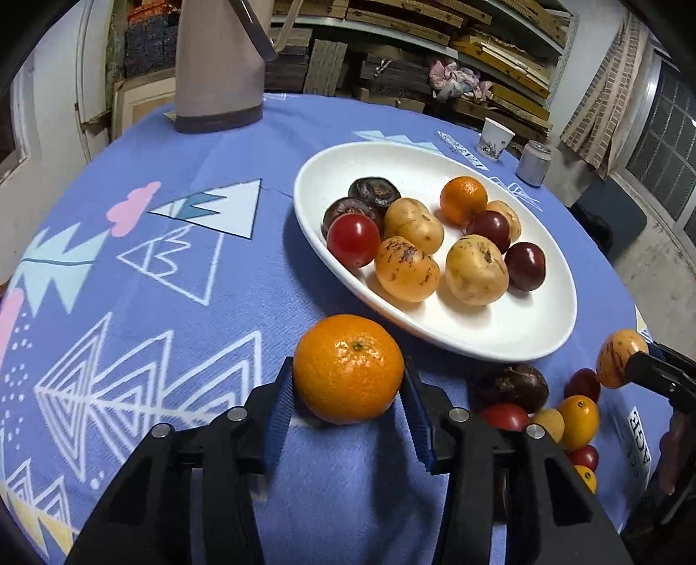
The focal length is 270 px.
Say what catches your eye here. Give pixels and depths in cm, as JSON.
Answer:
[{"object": "blue-clothed counter", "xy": [182, 330], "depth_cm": 13.0}, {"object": "white plate", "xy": [513, 330], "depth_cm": 16.9}, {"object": "orange", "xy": [348, 369], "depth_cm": 9.5}]

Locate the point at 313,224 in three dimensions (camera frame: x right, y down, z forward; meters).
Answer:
(-0.021, -0.043, 0.158)

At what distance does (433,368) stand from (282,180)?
0.704ft

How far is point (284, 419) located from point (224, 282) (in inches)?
3.92

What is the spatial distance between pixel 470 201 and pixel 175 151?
35.6 centimetres

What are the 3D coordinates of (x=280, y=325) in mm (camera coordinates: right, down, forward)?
(-38, 17, 146)

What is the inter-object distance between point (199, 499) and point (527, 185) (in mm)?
656

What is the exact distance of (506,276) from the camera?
0.150 meters

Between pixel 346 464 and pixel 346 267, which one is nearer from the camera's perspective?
pixel 346 464

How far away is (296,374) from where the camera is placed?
0.338 feet

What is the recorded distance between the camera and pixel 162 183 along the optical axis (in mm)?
212

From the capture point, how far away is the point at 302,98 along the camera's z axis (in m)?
0.461

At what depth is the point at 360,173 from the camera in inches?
9.56

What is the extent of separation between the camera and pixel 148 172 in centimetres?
22.2

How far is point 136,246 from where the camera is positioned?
0.516 feet

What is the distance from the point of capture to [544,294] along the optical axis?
19.4cm

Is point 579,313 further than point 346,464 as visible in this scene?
Yes

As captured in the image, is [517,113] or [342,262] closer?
[342,262]
